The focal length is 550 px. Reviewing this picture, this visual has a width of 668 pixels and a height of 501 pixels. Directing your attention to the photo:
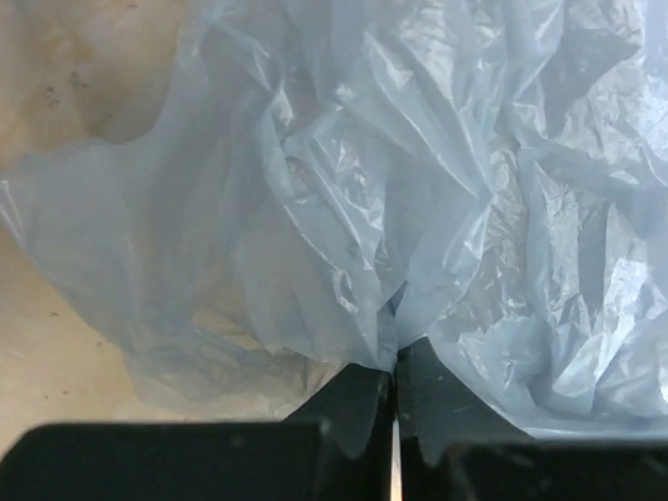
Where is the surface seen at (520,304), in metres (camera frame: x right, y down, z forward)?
(0.051, 0.015, 0.142)

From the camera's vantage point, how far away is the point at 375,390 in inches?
3.63

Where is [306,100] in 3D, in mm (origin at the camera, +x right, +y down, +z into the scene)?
(-6, -37, 135)

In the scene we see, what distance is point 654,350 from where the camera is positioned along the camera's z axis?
15.2 centimetres

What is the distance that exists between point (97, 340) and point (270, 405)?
0.050 meters

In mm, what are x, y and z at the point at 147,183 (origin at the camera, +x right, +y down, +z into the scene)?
(-48, -17, 150)

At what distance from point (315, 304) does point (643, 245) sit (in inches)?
3.93

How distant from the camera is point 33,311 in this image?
0.146 metres

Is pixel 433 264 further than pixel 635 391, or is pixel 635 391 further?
pixel 635 391

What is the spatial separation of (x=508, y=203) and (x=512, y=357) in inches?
1.63

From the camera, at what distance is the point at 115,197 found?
14.8cm

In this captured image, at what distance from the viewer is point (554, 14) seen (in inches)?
5.63

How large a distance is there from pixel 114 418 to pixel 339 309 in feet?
0.266

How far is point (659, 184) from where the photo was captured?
14.9 cm

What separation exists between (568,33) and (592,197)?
46 mm

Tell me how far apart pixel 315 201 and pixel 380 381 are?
0.154ft

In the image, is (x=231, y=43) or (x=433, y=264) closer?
(x=433, y=264)

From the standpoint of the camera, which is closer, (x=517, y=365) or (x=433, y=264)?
(x=433, y=264)

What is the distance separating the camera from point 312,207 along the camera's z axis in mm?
126

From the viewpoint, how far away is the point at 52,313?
14.8 centimetres

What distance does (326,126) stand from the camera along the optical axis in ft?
0.425
